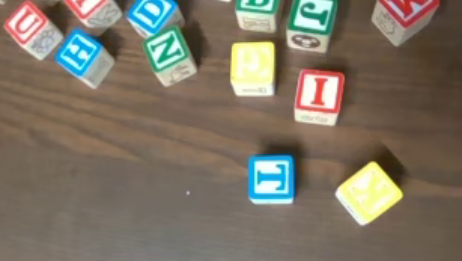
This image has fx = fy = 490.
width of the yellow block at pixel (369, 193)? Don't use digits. Three centimetres.
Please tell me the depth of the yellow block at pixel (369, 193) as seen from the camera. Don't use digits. Thirty-two centimetres.
